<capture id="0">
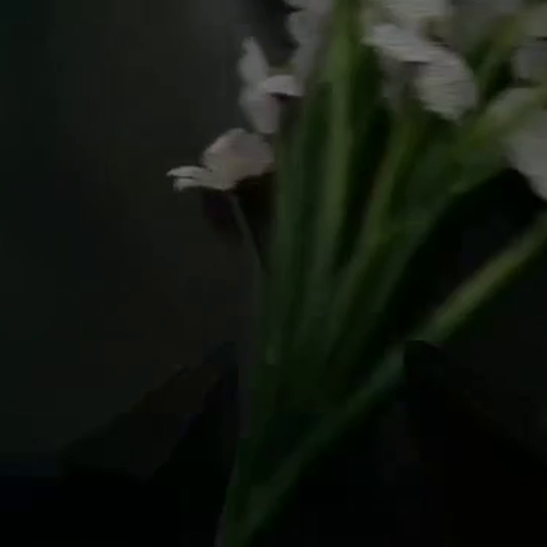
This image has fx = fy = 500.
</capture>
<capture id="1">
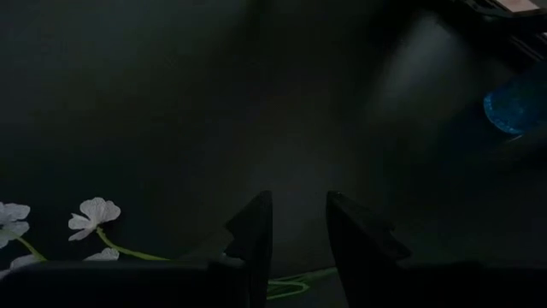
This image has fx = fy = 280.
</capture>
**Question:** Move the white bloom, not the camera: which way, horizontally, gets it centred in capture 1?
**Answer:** right

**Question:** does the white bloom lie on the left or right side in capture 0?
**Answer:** right

